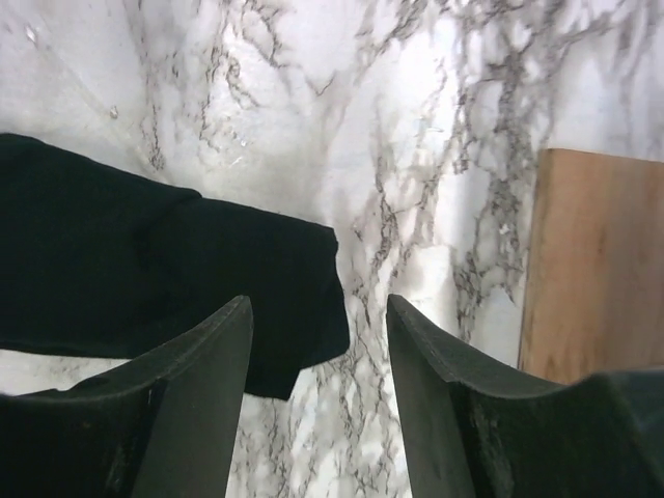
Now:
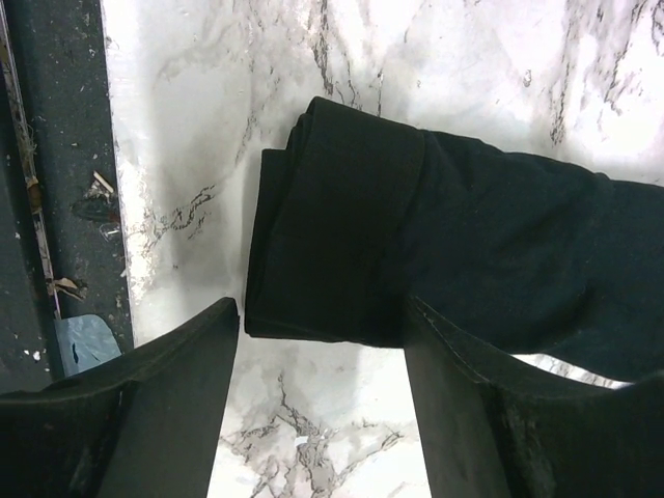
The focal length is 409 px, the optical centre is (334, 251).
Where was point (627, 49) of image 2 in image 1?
[210, 100]
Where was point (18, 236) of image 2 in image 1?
out of view
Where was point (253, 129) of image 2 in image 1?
out of view
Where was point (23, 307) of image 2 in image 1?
out of view
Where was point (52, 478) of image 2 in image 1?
on the gripper
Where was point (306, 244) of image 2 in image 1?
out of view
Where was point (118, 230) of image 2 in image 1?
out of view
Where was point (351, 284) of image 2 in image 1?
out of view
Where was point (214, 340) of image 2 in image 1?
on the gripper
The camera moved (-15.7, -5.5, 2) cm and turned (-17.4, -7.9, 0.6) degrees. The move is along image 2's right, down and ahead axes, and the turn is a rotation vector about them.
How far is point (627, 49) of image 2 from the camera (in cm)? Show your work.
Same point in image 1: (210, 100)
Lens distortion: small
Without the rotation = (210, 100) rotated by (17.4, 7.9, -0.6) degrees = (251, -54)
Parallax in x = 251 - 627 = -376 px
Pixels from centre = 251 - 334 = -83 px
Depth = (focal length * move right - pixels from centre * move ahead) / parallax = (409 * (-15.7) - (-83) * 2) / (-376) = (-6421.3 - (-166)) / (-376) = -6255.3 / (-376) = 16.6 cm
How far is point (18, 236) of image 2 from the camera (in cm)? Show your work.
Same point in image 1: out of view, so can't triangulate
Depth by eye ≈ 13.9 cm
